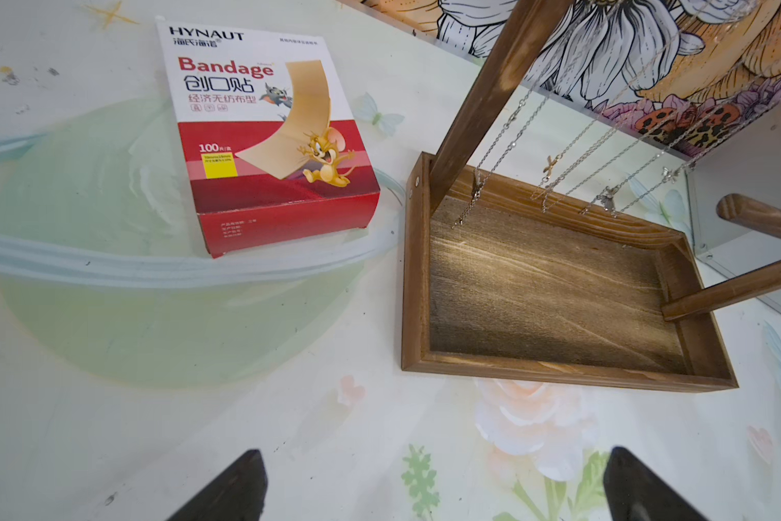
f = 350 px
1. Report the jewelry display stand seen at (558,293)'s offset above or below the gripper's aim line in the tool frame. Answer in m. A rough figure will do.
Move 0.07 meters down.
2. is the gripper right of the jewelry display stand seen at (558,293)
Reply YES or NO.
NO.
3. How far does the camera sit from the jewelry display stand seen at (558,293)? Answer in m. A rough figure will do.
The depth is 0.31 meters.
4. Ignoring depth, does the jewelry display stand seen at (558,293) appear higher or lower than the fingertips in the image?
The jewelry display stand seen at (558,293) is higher in the image.
